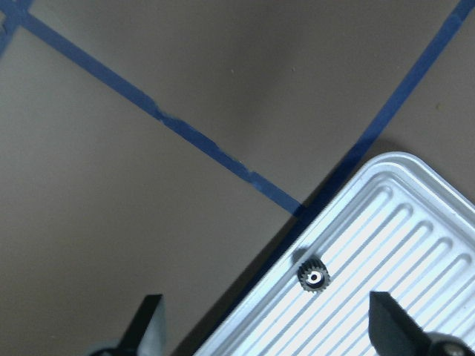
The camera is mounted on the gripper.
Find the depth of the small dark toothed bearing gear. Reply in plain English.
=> The camera sees the small dark toothed bearing gear at a depth of 0.242 meters.
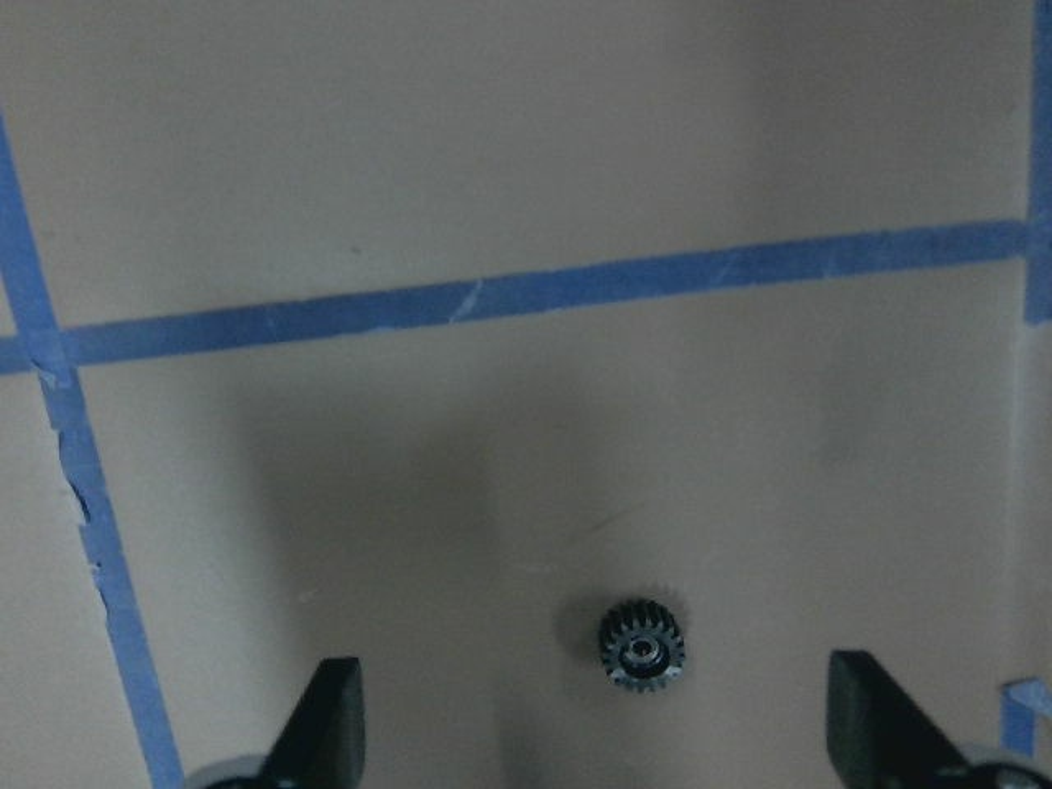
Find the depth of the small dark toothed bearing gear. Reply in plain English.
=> The camera sees the small dark toothed bearing gear at a depth of 0.199 meters.
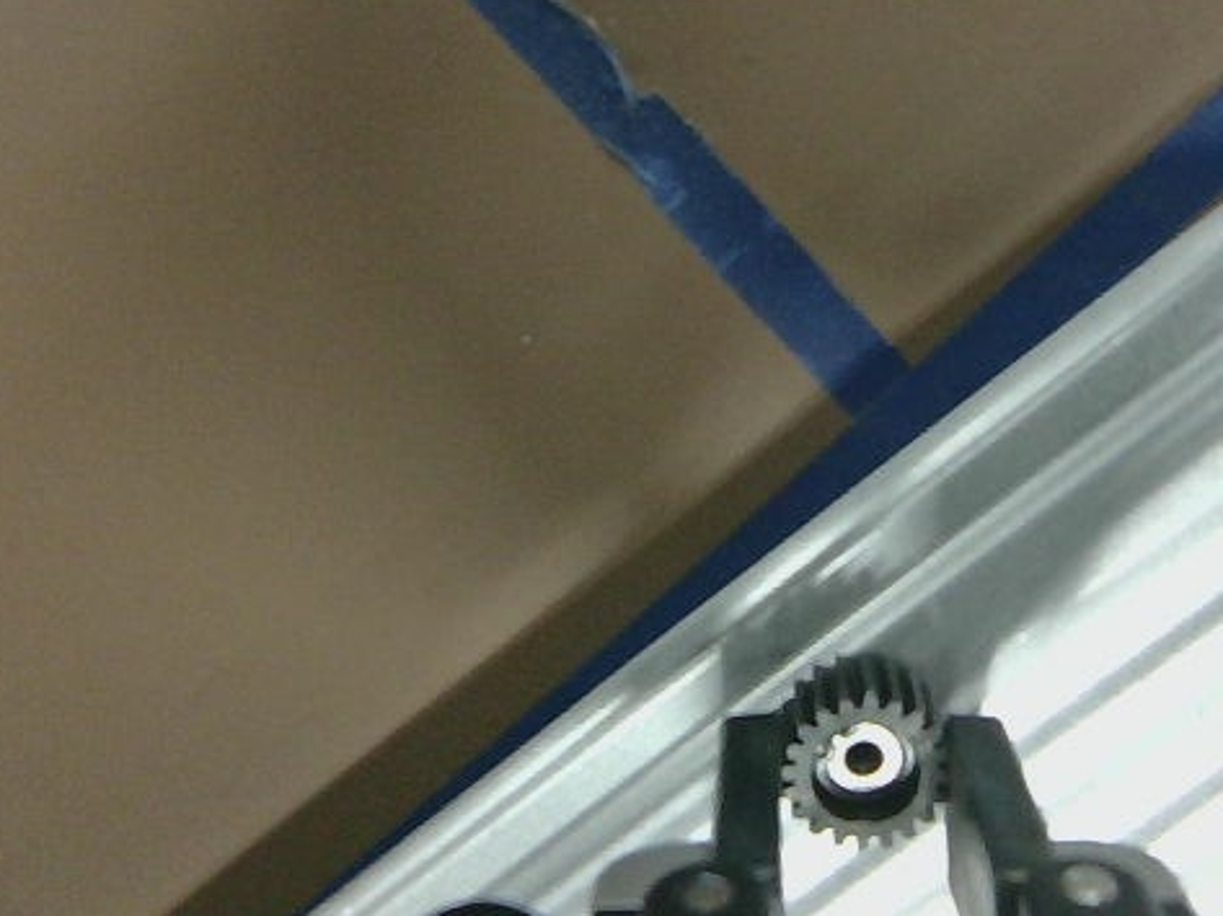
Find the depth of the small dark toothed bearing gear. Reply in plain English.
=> The camera sees the small dark toothed bearing gear at a depth of 0.145 meters.
